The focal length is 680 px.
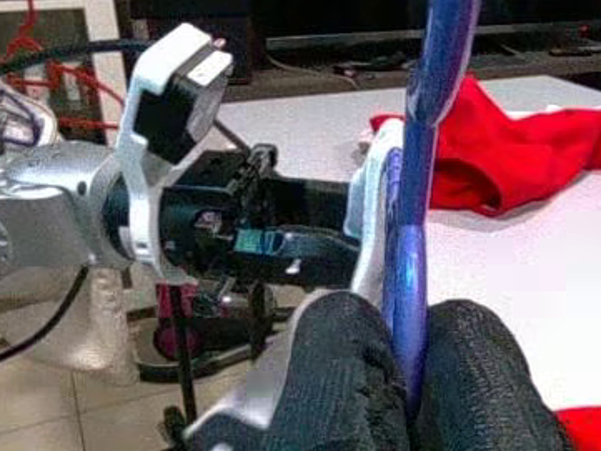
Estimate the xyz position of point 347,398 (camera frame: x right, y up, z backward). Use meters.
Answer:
(0.005, -0.017, -0.066)

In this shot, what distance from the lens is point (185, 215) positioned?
0.302 metres

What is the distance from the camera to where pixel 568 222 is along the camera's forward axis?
0.698 metres

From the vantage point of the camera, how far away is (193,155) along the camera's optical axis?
331 millimetres

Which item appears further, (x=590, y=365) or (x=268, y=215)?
(x=590, y=365)

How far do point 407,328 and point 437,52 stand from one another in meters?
0.034

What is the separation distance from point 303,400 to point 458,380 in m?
0.018

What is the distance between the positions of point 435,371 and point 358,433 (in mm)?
18

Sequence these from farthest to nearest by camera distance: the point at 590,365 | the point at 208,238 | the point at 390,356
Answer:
the point at 590,365 > the point at 208,238 > the point at 390,356

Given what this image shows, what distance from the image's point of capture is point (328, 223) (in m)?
0.322

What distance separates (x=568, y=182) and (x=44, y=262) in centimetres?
65.2

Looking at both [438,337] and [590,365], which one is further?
[590,365]

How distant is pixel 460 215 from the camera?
718mm

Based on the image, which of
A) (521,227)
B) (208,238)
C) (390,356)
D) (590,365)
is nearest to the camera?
(390,356)

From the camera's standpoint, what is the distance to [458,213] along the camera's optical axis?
723 millimetres

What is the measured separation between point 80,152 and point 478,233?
0.442 metres

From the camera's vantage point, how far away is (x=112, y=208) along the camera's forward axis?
32.5 cm

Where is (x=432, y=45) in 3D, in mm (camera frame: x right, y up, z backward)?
(15, 20, -76)

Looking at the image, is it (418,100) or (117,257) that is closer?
(418,100)

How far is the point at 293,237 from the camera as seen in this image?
0.285 meters

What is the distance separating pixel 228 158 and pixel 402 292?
9.60 inches

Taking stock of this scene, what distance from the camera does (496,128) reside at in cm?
74.7

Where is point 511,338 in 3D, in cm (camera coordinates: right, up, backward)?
(2.6, -1.4, -8.2)
